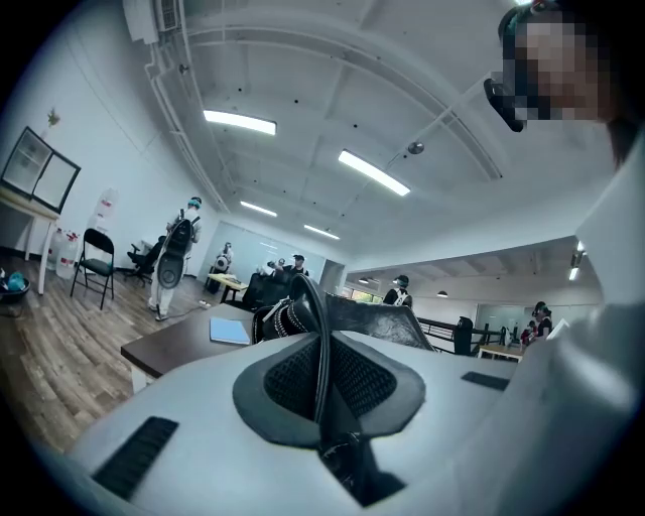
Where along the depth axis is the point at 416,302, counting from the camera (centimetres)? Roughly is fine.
Roughly 729 centimetres from the viewpoint.
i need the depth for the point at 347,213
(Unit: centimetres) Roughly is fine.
496 centimetres.
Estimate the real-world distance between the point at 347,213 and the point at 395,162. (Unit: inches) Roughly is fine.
Best guess: 99 inches.
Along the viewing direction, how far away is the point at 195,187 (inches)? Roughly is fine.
The point at 195,187 sits about 126 inches away.
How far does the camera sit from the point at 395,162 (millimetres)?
It's roughly 2557 millimetres from the lens.
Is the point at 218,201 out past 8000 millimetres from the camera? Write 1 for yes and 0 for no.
0
